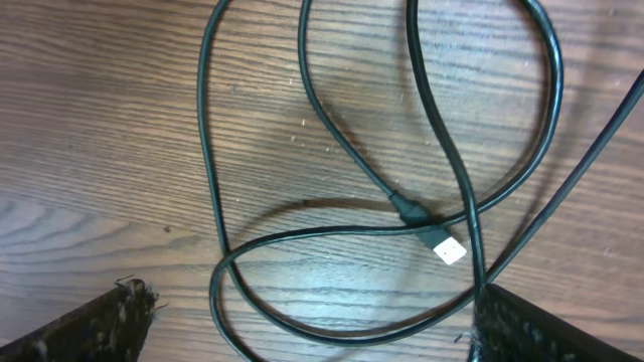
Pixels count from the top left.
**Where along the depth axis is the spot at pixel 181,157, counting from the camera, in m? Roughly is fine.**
0.20 meters.

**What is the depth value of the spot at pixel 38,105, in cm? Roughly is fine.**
21 centimeters.

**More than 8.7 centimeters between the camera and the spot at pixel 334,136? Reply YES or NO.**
YES.

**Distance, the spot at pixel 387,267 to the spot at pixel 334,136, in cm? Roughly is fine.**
8 centimeters.

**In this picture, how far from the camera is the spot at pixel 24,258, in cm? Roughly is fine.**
24 centimeters.

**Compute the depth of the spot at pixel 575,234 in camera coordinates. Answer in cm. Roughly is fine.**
17 centimeters.

